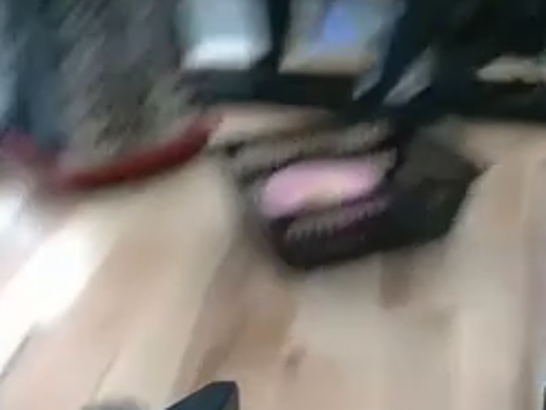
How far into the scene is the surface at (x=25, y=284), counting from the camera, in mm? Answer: 449 mm
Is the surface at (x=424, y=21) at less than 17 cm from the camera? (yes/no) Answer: no
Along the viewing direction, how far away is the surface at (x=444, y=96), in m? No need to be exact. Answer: 0.65 m
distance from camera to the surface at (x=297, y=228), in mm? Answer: 425 mm
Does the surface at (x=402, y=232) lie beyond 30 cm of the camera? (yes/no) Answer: yes
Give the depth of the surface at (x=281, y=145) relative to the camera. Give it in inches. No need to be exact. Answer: 20 in
